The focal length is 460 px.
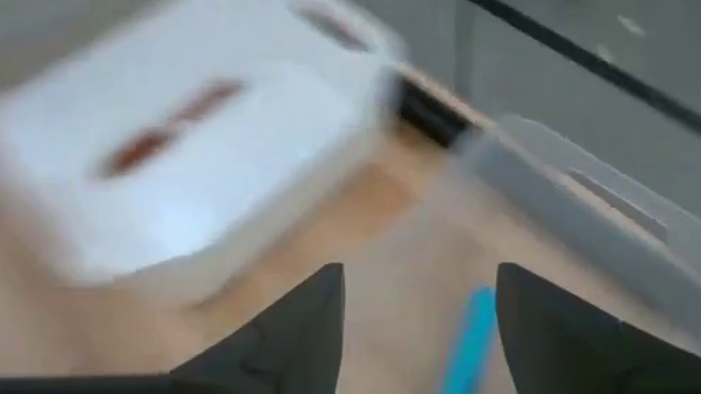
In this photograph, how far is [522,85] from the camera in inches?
49.08

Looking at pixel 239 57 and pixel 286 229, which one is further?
pixel 239 57

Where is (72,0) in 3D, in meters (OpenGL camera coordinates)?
(-0.173, 0.123, -0.299)

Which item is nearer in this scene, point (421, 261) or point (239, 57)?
point (421, 261)

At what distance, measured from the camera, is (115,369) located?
0.263 meters

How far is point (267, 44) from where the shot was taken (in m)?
0.349

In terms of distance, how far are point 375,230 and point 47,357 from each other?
20.2cm

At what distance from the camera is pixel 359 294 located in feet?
0.887

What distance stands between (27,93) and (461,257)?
10.31 inches

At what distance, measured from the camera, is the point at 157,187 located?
1.038ft

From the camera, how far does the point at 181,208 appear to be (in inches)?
12.12

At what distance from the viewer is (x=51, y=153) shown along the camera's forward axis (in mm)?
264

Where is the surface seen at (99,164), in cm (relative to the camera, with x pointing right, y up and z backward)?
(-15.4, 2.0, -29.3)

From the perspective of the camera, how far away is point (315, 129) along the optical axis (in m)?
0.326

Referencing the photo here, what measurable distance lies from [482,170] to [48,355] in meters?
0.279

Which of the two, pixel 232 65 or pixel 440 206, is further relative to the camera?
pixel 232 65

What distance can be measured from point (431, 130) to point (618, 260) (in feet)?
0.467

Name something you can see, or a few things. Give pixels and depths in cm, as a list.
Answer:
- blue marker [462, 357]: 23.6 cm
